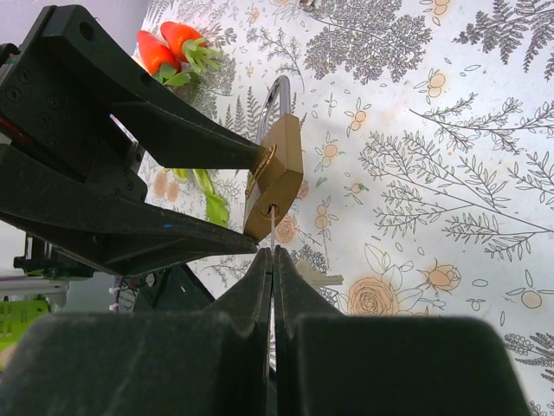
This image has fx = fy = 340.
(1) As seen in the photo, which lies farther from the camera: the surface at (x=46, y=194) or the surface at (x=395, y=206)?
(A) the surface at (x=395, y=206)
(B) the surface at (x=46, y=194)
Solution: (A) the surface at (x=395, y=206)
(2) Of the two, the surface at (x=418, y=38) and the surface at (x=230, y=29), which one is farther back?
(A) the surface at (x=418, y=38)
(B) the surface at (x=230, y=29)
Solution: (B) the surface at (x=230, y=29)
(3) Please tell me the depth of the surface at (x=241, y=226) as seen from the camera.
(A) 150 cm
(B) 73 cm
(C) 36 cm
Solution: (C) 36 cm
